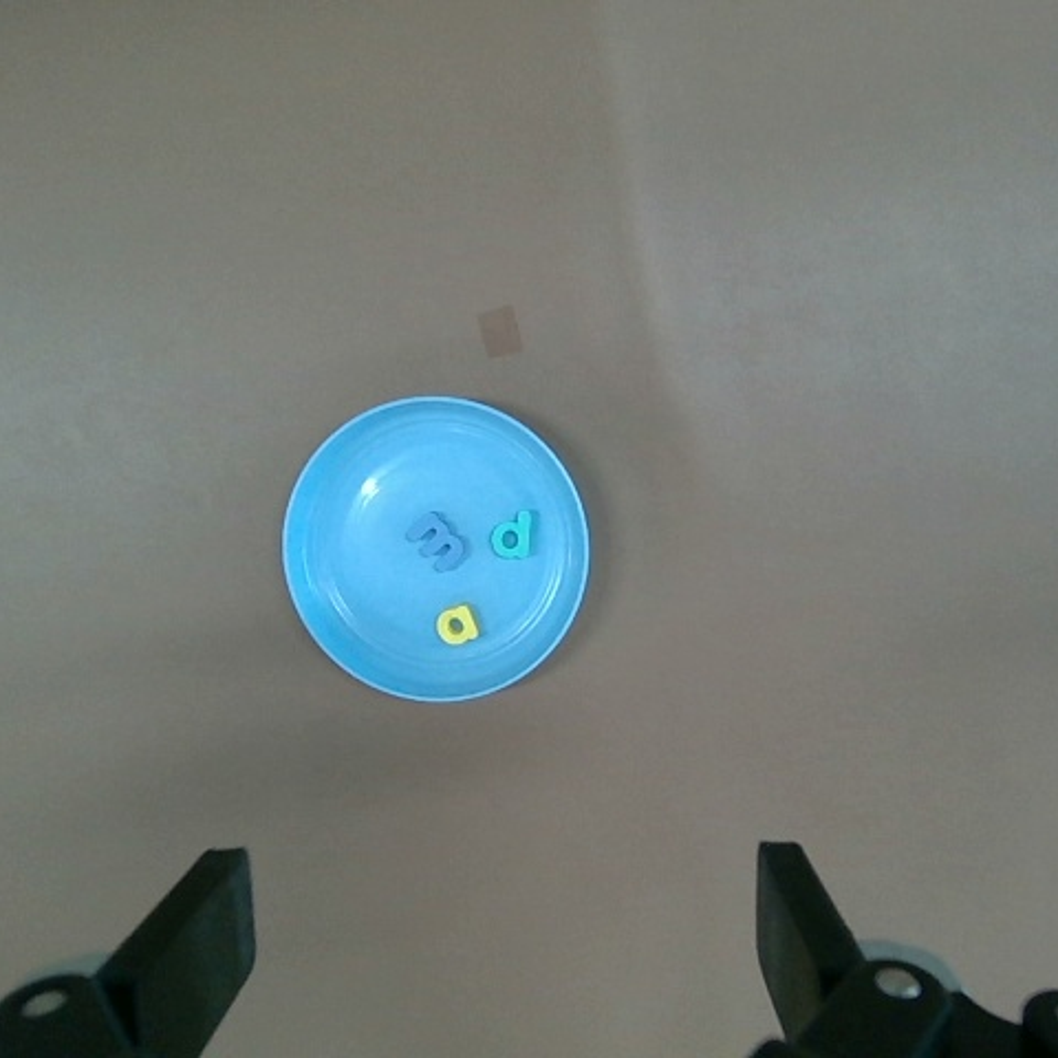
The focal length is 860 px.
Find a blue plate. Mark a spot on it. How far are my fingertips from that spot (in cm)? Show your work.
Where the fingertips would meet: pixel (508, 861), depth ≈ 16.4 cm
Blue plate: pixel (435, 538), depth ≈ 56.6 cm
Forward = object depth − fingertip depth = 56.6 − 16.4 = 40.2 cm
Right of the fingertips ≈ -7.4 cm
Down from the fingertips ≈ -6.2 cm
Straight-line distance = √(forward² + right² + down²) = √(40.2² + (-7.4)² + (-6.2)²) = 41.3 cm
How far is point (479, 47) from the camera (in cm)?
53.7
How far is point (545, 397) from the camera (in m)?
0.561
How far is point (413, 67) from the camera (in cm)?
54.0
